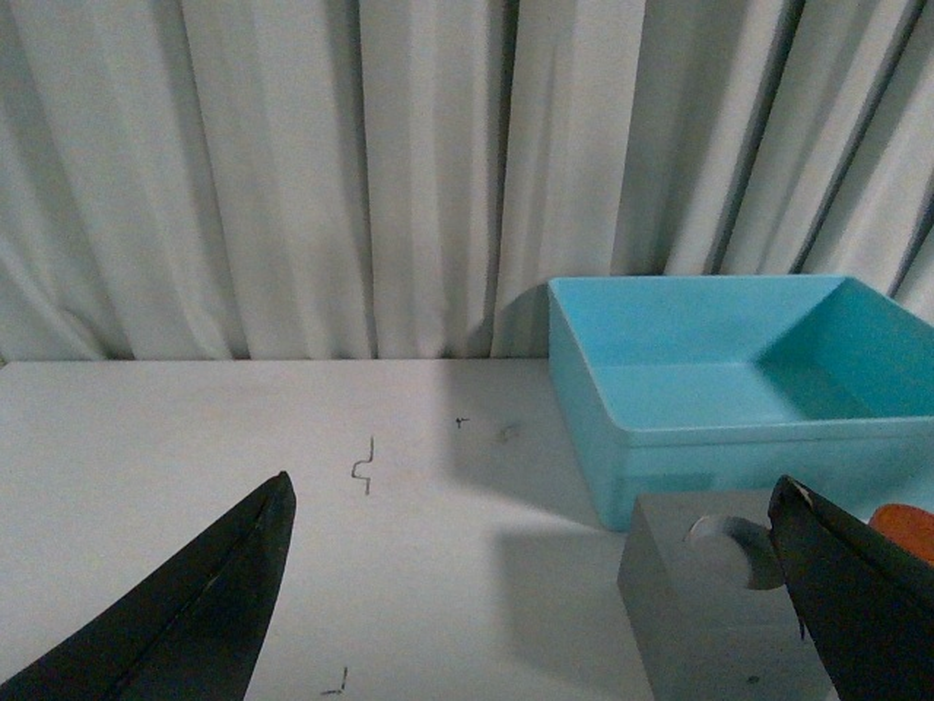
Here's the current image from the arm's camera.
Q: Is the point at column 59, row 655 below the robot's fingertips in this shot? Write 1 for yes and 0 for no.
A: 1
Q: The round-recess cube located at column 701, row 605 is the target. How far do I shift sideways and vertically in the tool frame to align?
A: 0.104 m to the right, 0.172 m down
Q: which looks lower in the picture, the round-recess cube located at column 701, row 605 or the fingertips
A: the round-recess cube located at column 701, row 605
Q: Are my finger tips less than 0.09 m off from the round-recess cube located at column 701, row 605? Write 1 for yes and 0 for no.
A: 0
